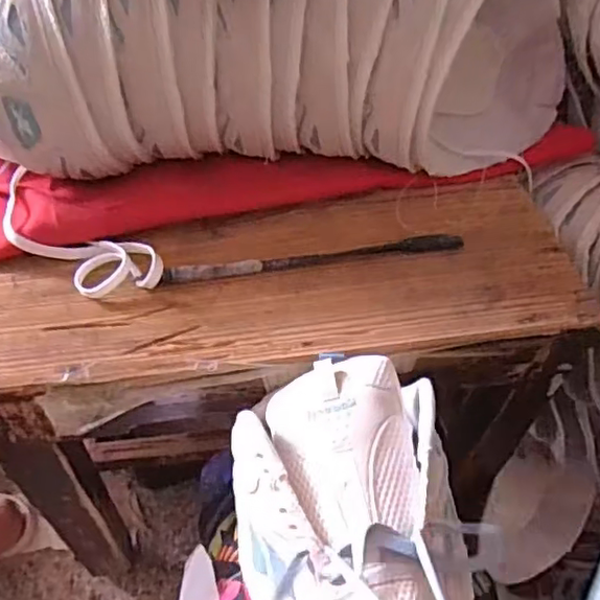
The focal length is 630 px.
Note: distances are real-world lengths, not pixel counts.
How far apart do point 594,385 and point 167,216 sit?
15.20 inches

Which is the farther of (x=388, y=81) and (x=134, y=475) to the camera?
(x=134, y=475)

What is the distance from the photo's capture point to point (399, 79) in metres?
0.429

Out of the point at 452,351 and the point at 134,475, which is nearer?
the point at 452,351

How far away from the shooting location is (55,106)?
0.411m

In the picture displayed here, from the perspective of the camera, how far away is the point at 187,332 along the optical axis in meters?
0.415

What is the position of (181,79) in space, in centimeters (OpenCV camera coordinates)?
(-7.9, -14.6, 41.9)

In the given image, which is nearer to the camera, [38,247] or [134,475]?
[38,247]

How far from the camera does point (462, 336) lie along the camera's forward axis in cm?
42.3

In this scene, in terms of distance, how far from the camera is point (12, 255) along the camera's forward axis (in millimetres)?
438

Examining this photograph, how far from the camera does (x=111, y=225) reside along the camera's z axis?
1.453 feet

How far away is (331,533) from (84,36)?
33.6 centimetres

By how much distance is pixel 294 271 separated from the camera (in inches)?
17.56

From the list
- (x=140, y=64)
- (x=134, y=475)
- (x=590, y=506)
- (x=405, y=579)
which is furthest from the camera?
(x=134, y=475)

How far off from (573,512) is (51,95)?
26.22 inches

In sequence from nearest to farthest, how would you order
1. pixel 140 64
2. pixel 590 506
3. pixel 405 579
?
pixel 405 579 → pixel 140 64 → pixel 590 506

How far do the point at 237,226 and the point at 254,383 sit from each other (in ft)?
0.405

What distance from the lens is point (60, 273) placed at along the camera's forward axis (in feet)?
1.427

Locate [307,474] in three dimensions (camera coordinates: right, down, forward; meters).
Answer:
(0.004, 0.098, 0.357)

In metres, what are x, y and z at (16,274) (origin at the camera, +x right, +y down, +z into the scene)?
(-0.195, -0.018, 0.435)

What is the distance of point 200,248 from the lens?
45.5 centimetres

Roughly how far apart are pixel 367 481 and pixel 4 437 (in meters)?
0.248

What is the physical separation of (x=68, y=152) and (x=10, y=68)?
2.43 inches
